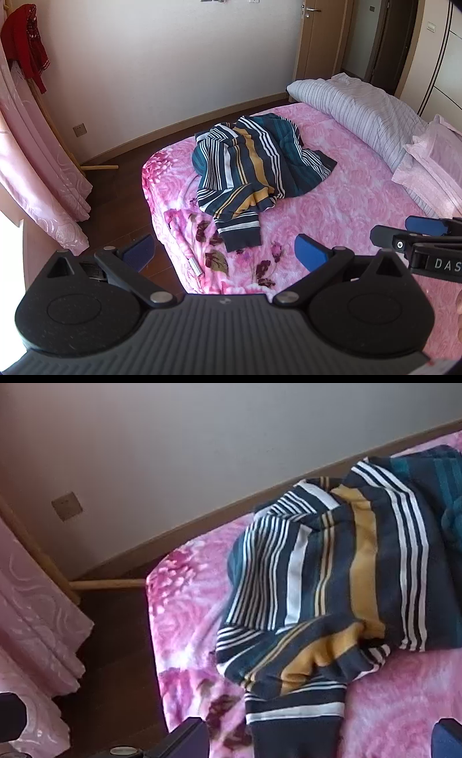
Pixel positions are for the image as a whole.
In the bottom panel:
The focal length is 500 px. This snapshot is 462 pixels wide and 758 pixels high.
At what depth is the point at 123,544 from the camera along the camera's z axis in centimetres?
176.1

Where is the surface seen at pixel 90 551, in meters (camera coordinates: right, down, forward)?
(-0.506, -0.071, 1.747)

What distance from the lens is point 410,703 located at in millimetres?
510

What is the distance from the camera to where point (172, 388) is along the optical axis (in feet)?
4.774

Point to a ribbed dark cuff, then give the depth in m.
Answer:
(297, 737), 0.525 m

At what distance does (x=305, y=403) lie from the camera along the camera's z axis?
1.554 metres

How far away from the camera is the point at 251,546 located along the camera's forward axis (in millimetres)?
702

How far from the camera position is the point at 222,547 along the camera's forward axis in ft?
2.644

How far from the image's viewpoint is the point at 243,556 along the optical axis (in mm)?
695

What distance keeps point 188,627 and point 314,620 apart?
0.208 meters

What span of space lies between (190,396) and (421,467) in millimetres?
951

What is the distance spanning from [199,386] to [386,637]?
1160mm

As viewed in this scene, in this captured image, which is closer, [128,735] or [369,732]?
[369,732]

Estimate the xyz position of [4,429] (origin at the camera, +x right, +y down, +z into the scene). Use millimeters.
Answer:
(-721, -441, 1404)

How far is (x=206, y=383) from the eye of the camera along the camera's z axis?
4.807 feet

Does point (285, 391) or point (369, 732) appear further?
point (285, 391)

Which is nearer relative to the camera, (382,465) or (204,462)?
(382,465)

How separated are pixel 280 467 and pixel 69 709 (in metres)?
1.037
